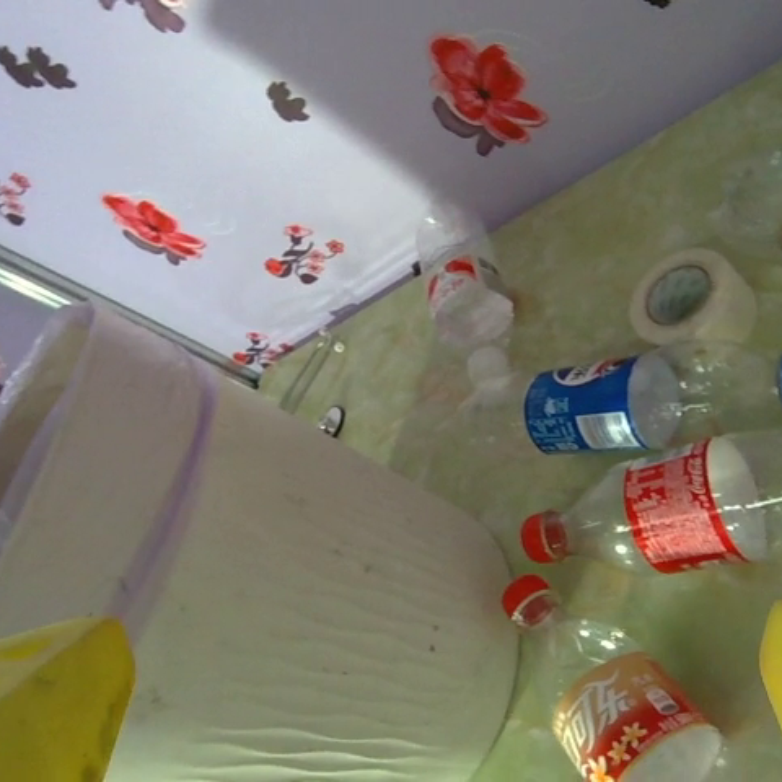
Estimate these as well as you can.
<question>vertically in the picture, does the blue-label bottle @ <624, 406> go down or up to reach the orange-label bottle @ <624, 724>?</question>
<answer>down</answer>
<question>gripper needs to line up with the orange-label bottle @ <624, 724> — move left or right?</question>
<answer>right</answer>
<question>In the camera image, is the red-label bottle @ <689, 497> up or down from the orange-label bottle @ <624, 724>?</question>
<answer>up</answer>
<question>Quick one: left or right to line the gripper up with the red-label bottle @ <689, 497>?</question>
<answer>right</answer>
<question>So in this frame, is the gripper off to the right or the left of the blue-label bottle @ <624, 406>?</question>
<answer>left</answer>
